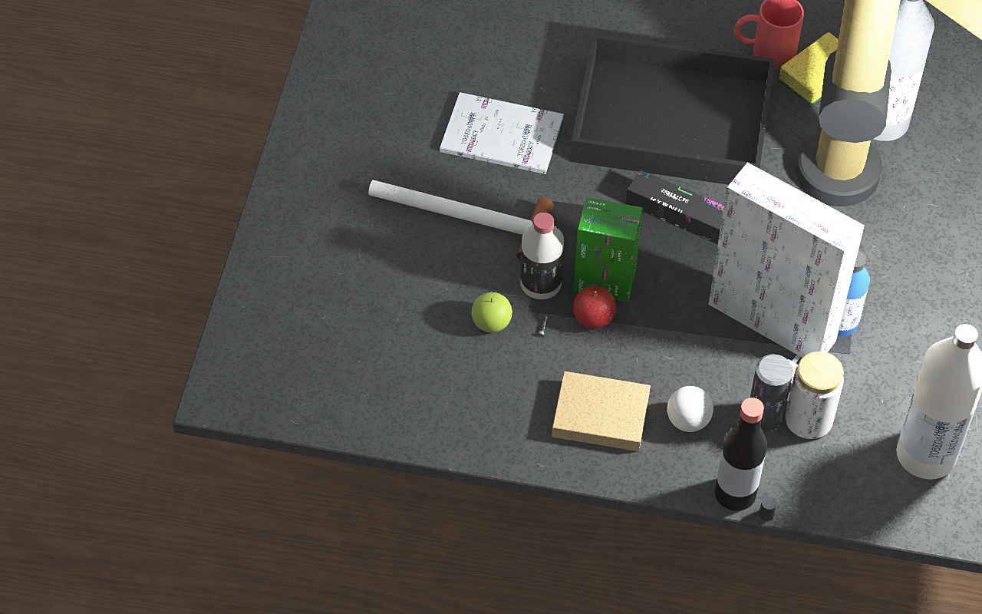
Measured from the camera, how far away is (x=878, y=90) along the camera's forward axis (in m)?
3.27

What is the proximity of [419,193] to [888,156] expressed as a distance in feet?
2.47

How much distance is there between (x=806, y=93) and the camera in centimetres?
354.5

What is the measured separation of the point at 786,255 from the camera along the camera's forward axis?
3122 millimetres

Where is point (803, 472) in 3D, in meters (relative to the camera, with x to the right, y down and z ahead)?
(0.452, 0.239, 3.168)

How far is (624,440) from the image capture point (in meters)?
3.17

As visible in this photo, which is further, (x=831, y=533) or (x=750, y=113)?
(x=750, y=113)

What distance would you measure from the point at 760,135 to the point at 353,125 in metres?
0.65

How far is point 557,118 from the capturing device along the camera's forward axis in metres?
3.53

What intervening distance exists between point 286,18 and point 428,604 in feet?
4.58

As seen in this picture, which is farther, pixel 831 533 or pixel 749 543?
pixel 749 543

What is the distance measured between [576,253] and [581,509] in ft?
2.61

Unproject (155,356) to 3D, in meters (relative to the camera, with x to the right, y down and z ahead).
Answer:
(-0.628, 0.093, 4.101)

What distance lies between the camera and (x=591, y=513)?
3.92m

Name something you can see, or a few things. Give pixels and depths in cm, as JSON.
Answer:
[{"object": "bin", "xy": [671, 110], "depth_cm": 354.8}]

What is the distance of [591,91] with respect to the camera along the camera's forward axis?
11.708 ft

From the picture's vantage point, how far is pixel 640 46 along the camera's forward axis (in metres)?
3.57

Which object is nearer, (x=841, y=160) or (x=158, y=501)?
(x=841, y=160)
